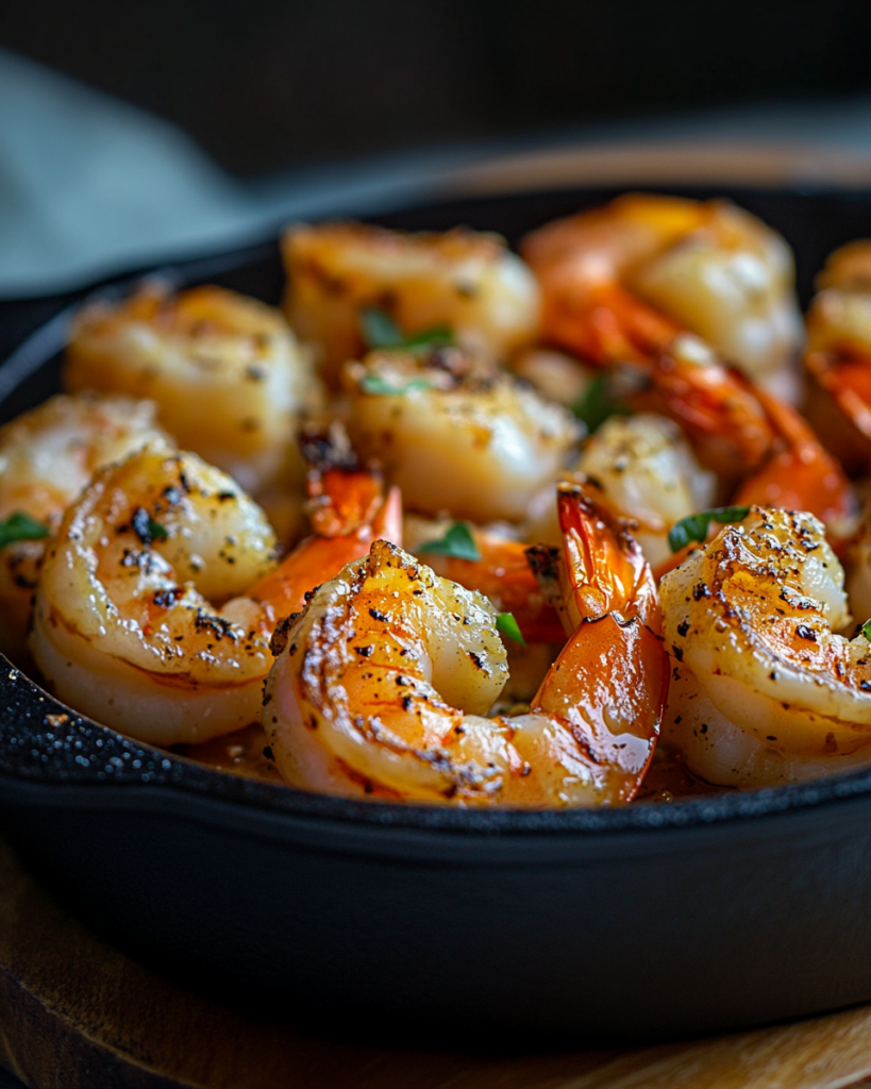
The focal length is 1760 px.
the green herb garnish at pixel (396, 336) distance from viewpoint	0.332 m.
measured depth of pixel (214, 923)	0.229 m.
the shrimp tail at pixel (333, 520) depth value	0.259 m.
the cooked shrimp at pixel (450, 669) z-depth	0.232 m.
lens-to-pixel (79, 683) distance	0.245 m.
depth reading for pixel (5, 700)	0.228 m.
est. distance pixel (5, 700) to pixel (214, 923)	0.040 m.
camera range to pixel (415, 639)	0.228 m.
